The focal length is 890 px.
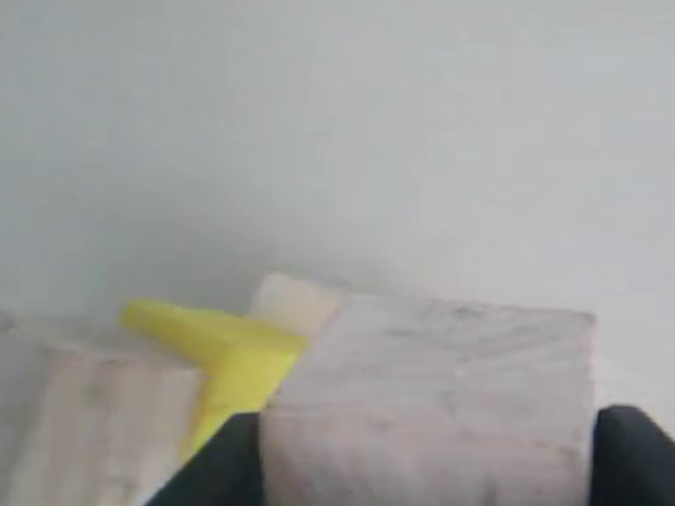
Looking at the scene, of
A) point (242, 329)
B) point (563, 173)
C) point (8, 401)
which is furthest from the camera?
point (563, 173)

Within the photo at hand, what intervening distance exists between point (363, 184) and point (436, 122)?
0.049 meters

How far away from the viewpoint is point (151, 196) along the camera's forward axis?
557 mm

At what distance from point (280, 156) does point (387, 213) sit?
0.088m

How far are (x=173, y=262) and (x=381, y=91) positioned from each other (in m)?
0.168

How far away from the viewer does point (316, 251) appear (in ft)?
1.479

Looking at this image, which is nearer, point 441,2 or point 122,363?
point 122,363

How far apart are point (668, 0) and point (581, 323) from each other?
0.874 ft

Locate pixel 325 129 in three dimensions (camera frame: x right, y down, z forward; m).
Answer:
(-0.006, -0.064, 0.465)

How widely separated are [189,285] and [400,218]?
15.2 cm

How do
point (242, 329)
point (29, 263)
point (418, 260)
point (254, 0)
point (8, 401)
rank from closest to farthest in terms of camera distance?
point (8, 401) → point (242, 329) → point (418, 260) → point (254, 0) → point (29, 263)

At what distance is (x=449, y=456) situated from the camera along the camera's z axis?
0.322 ft

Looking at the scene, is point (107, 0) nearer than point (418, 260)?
No

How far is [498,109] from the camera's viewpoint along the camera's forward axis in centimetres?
39.1

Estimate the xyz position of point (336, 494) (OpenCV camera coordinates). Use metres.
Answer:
(0.000, 0.028, 0.104)

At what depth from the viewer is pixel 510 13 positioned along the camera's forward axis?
0.398 meters

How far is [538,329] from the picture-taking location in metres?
0.123

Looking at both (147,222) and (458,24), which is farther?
(147,222)

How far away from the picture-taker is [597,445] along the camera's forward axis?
0.109m

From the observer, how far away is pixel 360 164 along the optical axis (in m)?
0.442

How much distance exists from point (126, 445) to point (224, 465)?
16.4cm

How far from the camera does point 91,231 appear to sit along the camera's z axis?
59.4 cm

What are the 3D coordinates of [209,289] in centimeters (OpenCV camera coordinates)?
(-7.0, 2.0, 50.1)
